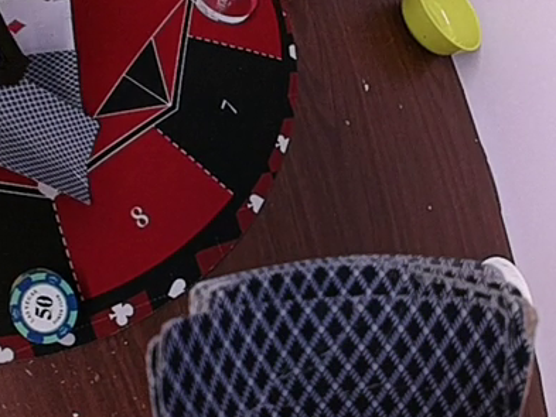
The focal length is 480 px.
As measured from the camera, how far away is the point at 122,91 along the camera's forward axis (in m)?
0.331

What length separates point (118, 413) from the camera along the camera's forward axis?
0.275 metres

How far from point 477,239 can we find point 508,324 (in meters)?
0.484

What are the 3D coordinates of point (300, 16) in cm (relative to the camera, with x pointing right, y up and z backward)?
(1.8, 18.8, -44.5)

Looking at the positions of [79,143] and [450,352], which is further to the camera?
[79,143]

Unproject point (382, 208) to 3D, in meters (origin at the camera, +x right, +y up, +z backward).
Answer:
(0.096, 0.000, -0.435)

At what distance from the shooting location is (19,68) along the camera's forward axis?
24.2cm

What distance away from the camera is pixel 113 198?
0.309 m

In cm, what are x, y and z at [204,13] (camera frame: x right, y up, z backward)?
(-6.5, 16.4, -38.3)

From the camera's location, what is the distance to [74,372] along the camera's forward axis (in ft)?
0.881

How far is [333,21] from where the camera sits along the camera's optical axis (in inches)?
18.34

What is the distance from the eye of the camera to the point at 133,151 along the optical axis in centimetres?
32.4

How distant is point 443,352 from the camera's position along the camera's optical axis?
0.192 feet

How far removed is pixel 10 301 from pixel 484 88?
546 mm

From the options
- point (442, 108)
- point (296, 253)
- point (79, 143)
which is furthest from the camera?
point (442, 108)

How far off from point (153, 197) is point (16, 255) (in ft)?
0.332

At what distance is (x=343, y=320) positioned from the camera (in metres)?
0.060

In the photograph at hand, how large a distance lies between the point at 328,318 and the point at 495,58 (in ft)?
1.878

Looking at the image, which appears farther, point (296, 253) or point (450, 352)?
point (296, 253)

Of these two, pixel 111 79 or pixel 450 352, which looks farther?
pixel 111 79

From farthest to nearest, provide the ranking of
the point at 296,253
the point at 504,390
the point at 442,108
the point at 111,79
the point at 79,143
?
the point at 442,108 > the point at 296,253 > the point at 111,79 > the point at 79,143 > the point at 504,390

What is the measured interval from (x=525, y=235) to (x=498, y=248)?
0.141 ft

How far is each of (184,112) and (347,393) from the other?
1.050 feet
